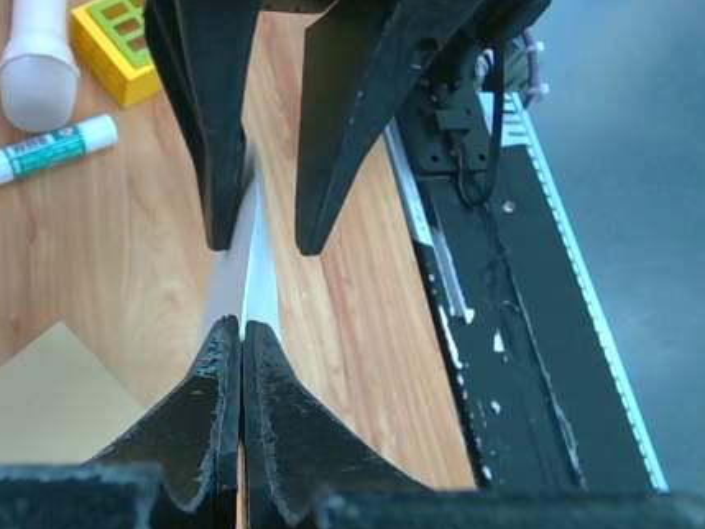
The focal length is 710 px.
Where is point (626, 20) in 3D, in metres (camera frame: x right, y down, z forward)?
(0.248, -0.225, 0.689)

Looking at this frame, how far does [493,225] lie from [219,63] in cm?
38.2

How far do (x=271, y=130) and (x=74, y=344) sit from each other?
0.203 metres

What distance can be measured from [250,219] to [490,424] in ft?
1.037

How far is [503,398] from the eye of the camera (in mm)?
479

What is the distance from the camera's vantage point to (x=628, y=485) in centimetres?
48.6

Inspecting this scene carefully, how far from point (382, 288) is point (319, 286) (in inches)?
1.72

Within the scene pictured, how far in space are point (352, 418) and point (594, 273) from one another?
22.6cm

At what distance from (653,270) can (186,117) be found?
448 millimetres

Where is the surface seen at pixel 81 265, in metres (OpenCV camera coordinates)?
(-0.161, 0.000, 0.404)

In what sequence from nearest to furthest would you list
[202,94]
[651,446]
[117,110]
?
[202,94] < [117,110] < [651,446]

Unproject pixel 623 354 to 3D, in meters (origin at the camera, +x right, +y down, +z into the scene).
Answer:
(0.186, 0.062, 0.528)

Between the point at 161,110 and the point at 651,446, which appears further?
the point at 651,446

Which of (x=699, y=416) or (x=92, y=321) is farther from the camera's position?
(x=699, y=416)

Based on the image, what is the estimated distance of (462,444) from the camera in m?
0.455

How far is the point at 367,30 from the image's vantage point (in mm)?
191

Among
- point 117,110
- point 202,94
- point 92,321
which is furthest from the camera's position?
point 117,110

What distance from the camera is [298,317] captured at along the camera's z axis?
1.457ft

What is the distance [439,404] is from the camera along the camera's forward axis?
1.511ft

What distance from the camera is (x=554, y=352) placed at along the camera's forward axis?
1.659ft

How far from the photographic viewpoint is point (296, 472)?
74 millimetres

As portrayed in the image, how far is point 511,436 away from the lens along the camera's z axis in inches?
18.51
